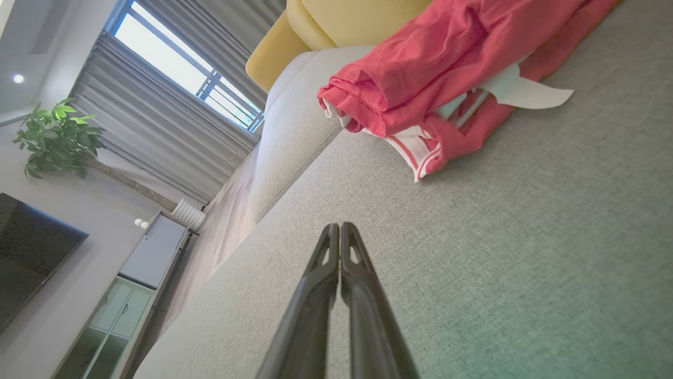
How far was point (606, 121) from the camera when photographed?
12.7cm

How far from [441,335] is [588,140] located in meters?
0.126

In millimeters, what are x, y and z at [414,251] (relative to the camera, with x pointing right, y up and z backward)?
(50, -26, -166)

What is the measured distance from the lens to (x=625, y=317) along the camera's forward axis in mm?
91

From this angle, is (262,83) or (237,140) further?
(237,140)

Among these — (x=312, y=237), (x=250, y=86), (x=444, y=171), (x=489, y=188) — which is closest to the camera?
(x=489, y=188)

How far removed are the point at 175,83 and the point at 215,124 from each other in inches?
24.74

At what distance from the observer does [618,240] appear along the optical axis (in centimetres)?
10.2

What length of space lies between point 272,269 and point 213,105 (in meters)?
3.819

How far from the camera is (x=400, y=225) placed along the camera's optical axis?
18.6cm

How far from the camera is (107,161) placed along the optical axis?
121.62 inches

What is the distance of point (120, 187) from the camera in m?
2.986

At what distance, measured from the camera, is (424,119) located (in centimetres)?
16.6

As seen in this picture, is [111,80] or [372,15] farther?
[111,80]

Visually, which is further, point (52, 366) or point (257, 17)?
point (257, 17)

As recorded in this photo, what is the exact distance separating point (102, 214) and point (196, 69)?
2021mm

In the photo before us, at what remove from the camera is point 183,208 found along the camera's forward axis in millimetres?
3129

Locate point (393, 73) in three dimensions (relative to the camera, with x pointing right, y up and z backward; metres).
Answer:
(0.033, 0.081, -0.152)

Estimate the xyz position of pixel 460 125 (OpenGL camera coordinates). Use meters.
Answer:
(0.086, 0.059, -0.179)

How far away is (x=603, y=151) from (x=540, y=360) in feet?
0.341

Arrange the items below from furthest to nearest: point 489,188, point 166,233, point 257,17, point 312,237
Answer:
point 257,17
point 166,233
point 312,237
point 489,188

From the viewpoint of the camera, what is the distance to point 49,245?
2021 mm

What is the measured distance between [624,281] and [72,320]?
2.876 m
